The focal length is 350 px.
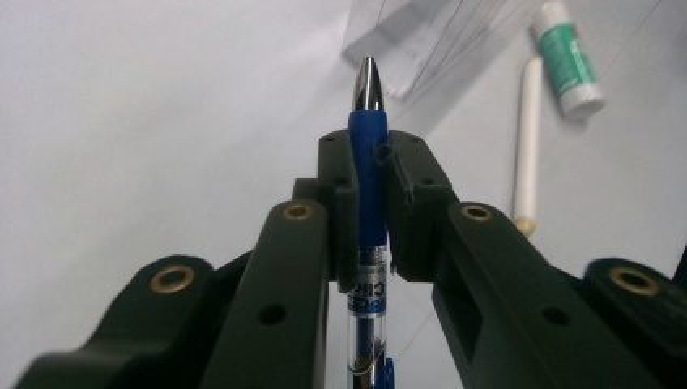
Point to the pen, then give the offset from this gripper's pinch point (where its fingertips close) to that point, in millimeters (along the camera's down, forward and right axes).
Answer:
[368,138], offset (-12, 0, 3)

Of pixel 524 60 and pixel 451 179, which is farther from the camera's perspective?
pixel 524 60

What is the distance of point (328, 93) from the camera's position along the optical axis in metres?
0.23

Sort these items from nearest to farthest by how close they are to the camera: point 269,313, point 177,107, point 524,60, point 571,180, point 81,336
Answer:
point 269,313 < point 81,336 < point 177,107 < point 571,180 < point 524,60

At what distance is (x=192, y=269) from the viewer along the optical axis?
2.58 inches

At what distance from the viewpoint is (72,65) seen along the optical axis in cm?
20.7

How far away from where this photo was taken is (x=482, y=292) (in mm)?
62

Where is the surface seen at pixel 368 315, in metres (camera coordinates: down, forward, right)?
(0.036, 0.105, 0.007)

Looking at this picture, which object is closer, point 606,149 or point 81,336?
point 81,336

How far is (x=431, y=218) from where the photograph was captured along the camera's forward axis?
0.09m

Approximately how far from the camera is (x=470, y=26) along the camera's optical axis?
283 millimetres

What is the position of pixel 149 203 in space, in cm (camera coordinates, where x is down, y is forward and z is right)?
(0.5, 18.4, -10.2)

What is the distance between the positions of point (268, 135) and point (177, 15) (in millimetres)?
111

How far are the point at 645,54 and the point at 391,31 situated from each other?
0.24 m

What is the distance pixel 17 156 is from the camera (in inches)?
7.13

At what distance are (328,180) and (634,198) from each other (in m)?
0.26

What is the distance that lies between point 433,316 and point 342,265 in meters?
0.12

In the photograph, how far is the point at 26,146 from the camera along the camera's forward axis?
0.604 feet
